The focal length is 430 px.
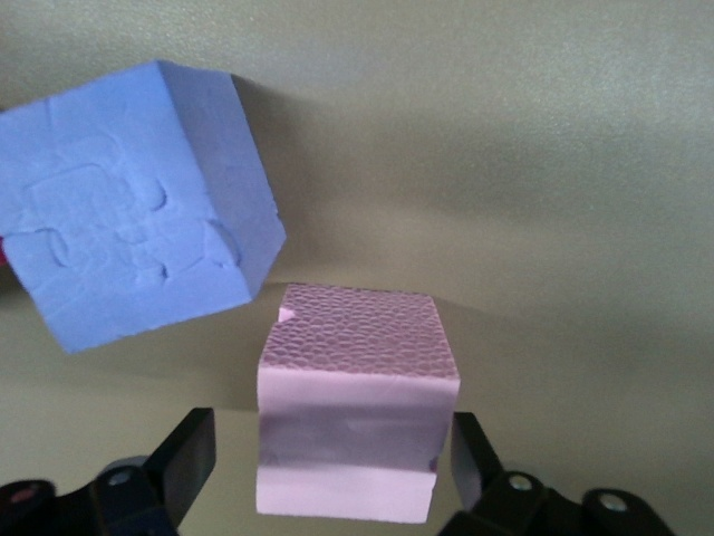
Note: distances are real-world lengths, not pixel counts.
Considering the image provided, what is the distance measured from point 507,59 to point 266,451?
6.02 inches

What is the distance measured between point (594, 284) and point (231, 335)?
156mm

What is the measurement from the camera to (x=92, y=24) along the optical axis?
0.143 meters

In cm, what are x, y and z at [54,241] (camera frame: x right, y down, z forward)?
(-7.9, -0.8, 11.0)

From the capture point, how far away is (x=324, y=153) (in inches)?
6.28

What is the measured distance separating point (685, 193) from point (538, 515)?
0.454 ft

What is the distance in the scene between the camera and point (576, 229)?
171 millimetres

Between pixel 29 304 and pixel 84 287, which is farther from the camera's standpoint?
pixel 29 304

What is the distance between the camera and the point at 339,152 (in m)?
0.159

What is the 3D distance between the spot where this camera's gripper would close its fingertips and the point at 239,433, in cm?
6.9

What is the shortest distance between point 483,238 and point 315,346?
81mm

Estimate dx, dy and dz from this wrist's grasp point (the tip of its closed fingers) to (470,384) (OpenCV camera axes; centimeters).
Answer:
(6.1, -1.1, 3.5)

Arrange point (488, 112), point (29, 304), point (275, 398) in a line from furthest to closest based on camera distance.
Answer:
point (29, 304)
point (488, 112)
point (275, 398)

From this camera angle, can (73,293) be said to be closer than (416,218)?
Yes

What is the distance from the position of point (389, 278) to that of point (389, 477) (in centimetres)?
7.5

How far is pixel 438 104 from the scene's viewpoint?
0.502 feet

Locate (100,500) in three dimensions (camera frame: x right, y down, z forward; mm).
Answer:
(-59, 52, 97)

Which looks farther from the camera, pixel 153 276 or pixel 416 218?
pixel 416 218

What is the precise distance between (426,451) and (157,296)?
93 millimetres

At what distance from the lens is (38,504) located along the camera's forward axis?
9.5 cm

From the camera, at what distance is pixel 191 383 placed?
199mm

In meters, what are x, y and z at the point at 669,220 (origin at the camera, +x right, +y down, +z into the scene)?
(0.122, -0.021, 0.169)

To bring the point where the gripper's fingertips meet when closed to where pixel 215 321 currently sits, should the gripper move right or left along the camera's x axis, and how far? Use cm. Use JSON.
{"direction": "left", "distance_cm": 5.2}

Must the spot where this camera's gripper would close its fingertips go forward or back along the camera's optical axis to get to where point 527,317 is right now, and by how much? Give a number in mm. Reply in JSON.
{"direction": "forward", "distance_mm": 21}

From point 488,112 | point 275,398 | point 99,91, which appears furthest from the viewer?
point 488,112

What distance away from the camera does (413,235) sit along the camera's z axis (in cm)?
17.2

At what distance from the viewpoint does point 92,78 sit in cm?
15.0
